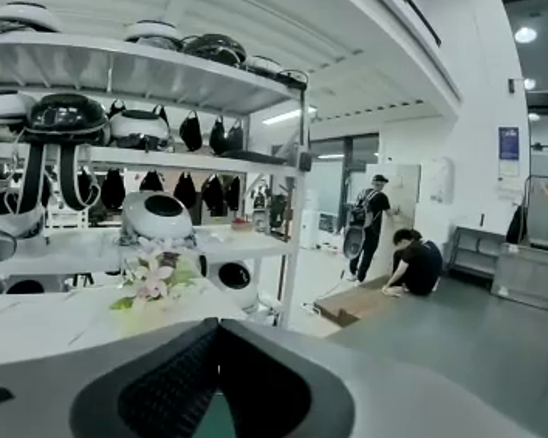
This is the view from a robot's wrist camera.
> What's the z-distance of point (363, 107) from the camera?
418.6 centimetres
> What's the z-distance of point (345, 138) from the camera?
507.1 centimetres
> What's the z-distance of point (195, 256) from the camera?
95.9 centimetres
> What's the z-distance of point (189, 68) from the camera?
88.1 centimetres
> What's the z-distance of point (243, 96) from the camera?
128.1 centimetres
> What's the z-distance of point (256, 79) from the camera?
101.4 centimetres
